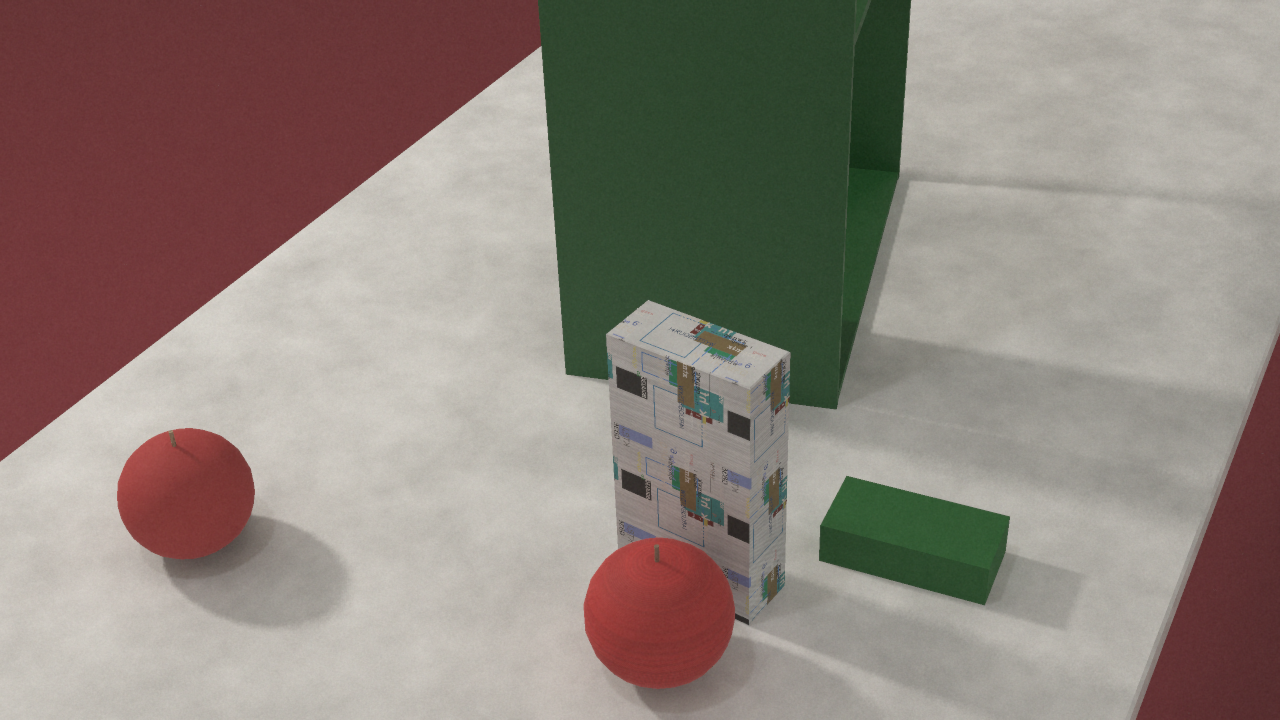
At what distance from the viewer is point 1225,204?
1.241m

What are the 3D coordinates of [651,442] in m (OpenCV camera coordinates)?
(0.006, 0.044, 0.867)

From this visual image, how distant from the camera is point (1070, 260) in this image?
3.886 feet

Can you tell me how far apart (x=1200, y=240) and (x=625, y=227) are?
0.460 meters

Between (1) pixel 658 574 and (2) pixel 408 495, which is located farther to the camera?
(2) pixel 408 495

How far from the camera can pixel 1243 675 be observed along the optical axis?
5.758ft

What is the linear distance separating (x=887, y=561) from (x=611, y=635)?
0.586ft

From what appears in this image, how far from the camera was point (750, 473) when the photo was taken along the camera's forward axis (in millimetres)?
834

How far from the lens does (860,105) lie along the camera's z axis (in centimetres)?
125.9

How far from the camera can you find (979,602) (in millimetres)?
904

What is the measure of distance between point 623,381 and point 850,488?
0.171 m

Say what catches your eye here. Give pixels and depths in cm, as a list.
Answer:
- box [702, 445]: 84.4 cm

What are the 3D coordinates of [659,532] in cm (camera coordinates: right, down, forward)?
(1.1, 9.5, 90.2)

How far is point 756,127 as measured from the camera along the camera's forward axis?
94.8 centimetres

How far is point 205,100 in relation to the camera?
2.957 m

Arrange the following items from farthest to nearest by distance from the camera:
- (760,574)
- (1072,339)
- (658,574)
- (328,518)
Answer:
(1072,339), (328,518), (760,574), (658,574)

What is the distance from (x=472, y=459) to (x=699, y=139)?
9.62 inches

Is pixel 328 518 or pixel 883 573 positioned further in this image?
pixel 328 518
